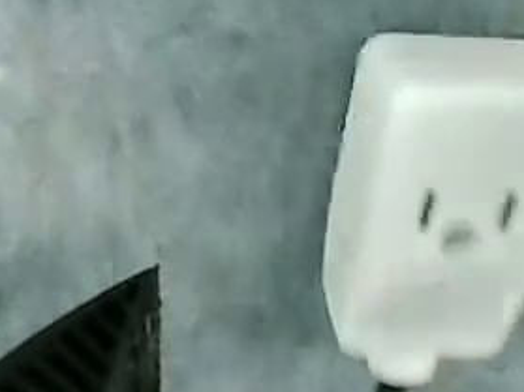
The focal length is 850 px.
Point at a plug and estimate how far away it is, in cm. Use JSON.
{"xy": [468, 130], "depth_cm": 11.8}
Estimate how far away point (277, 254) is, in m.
0.154
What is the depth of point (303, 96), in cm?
13.8
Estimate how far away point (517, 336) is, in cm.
16.8
